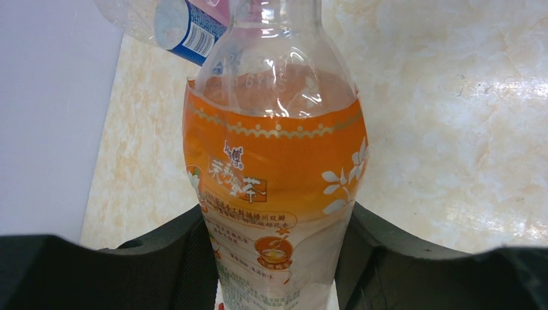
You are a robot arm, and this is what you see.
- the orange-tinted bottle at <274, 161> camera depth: 70 mm
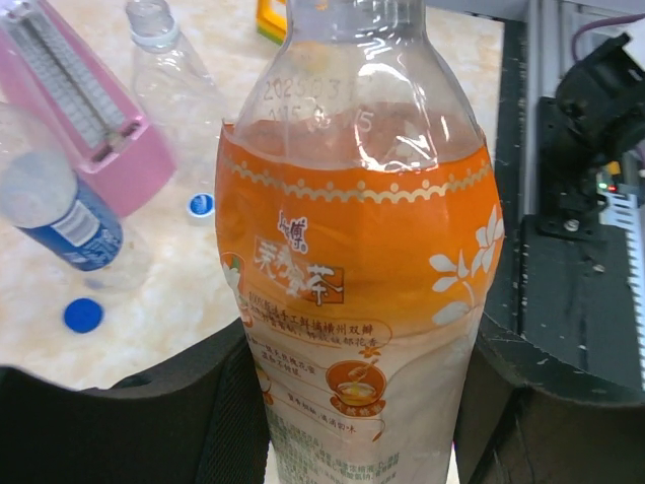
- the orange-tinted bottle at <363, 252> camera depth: 73 mm
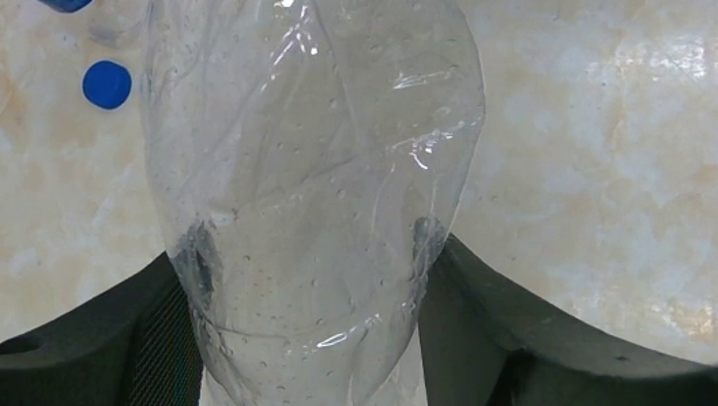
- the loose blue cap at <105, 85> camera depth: 359 mm
